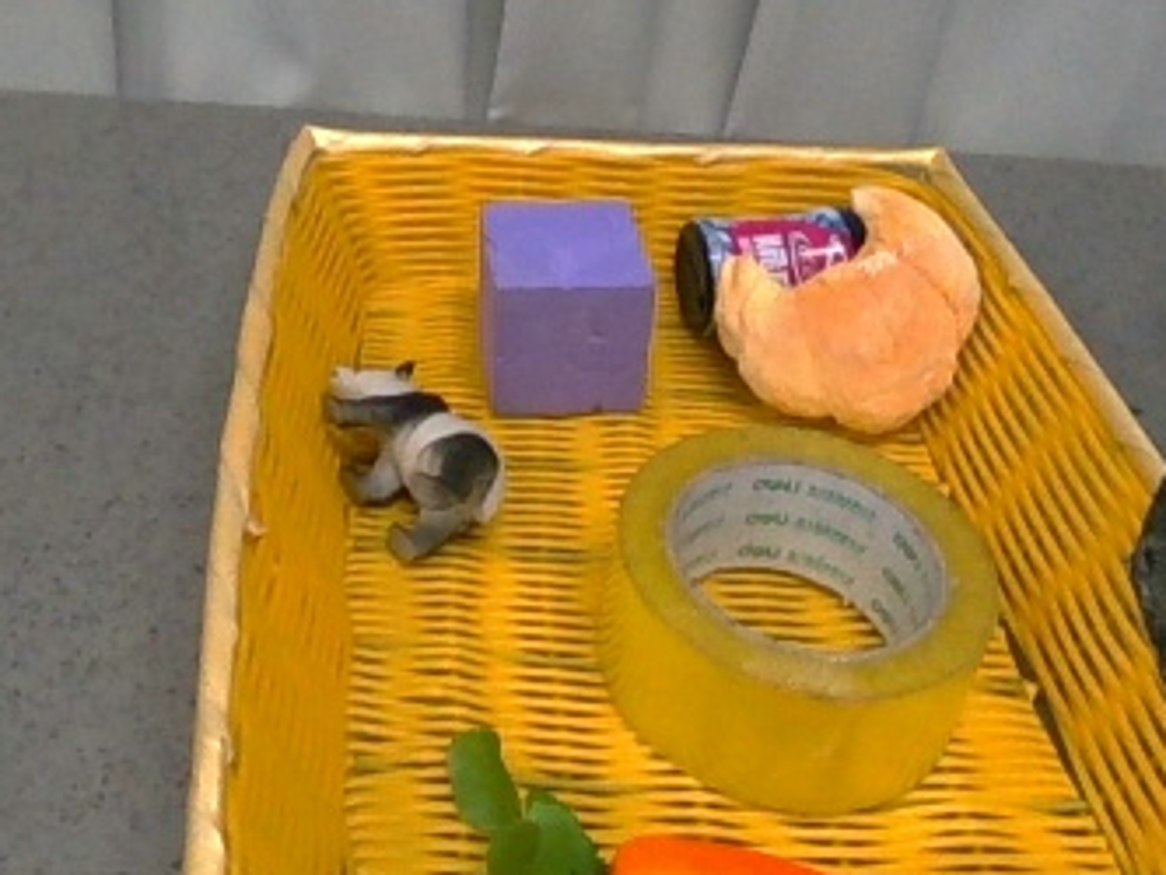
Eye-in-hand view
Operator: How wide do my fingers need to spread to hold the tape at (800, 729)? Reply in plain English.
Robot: About 9.9 cm, judging by the image.
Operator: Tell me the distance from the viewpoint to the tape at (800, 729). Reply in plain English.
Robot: It's roughly 36.8 cm from the lens.
